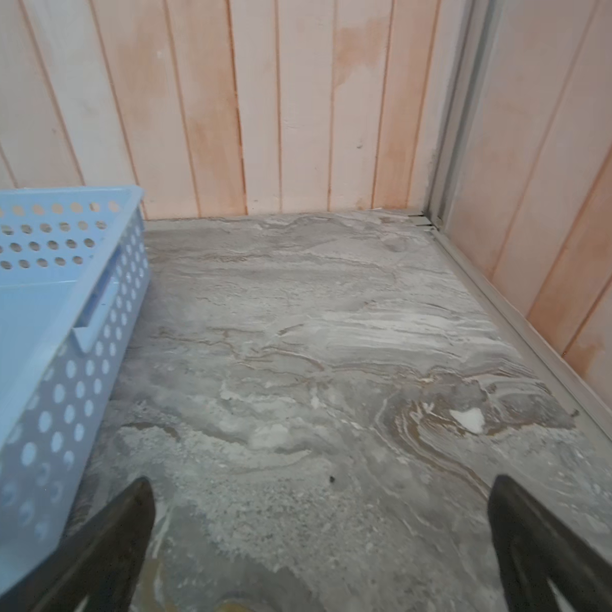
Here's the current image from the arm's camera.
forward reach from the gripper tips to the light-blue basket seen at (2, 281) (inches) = 9.0
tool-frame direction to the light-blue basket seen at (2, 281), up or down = down
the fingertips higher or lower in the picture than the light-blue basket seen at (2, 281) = lower
